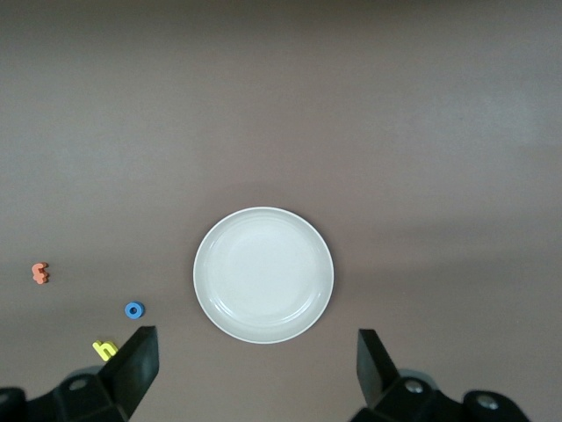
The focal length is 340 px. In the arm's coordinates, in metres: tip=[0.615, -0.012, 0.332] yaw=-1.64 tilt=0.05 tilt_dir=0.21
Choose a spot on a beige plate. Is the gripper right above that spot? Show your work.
Beige plate: at (263, 274)
Going straight down, the gripper lands at: (276, 237)
Gap right in the picture ~ -0.019 m
Gap up in the picture ~ -0.054 m
Picture right, in the arm's axes = (cos(yaw), sin(yaw)) = (cos(-1.64), sin(-1.64)) = (-0.069, -0.998)
Picture up, in the arm's axes = (-sin(yaw), cos(yaw)) = (0.998, -0.069)
Move = gap right * picture right + gap up * picture up = -0.019 * (-0.069, -0.998) + (-0.054) * (0.998, -0.069) = (-0.053, 0.023) m
Goal = tip + move = (0.615, -0.012) + (-0.053, 0.023) = (0.562, 0.011) m
Length of the move = sqrt((-0.053)**2 + 0.023**2) = 0.058 m
Lined up (within 0.02 m)? 0.058 >= 0.02, so no
